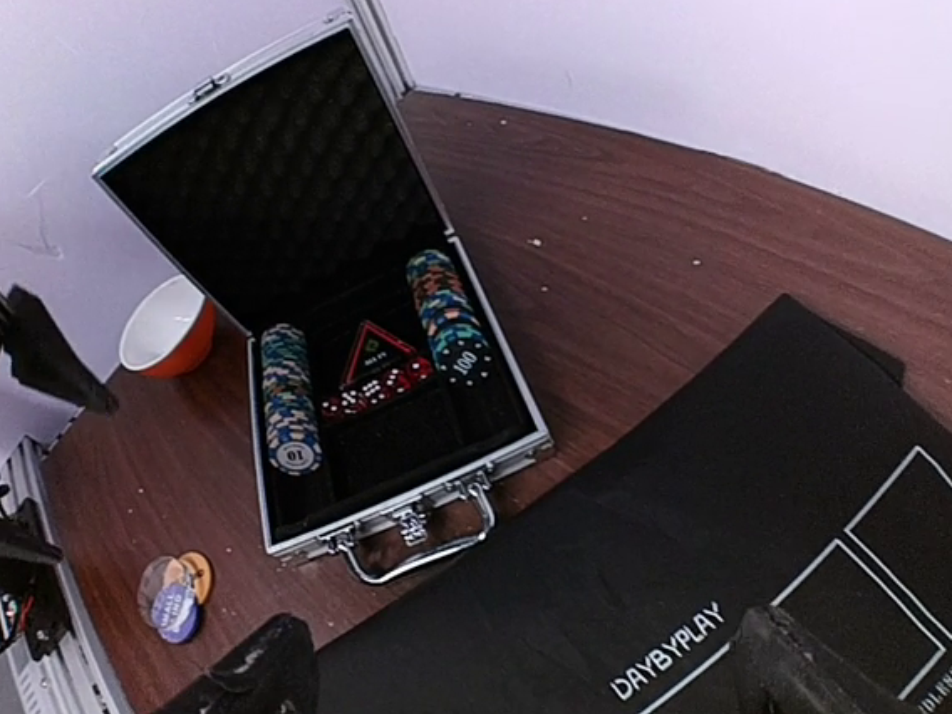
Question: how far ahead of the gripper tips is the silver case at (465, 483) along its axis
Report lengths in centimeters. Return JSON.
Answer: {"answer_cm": 21.7}

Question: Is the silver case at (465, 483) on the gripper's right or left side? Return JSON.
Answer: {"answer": "left"}

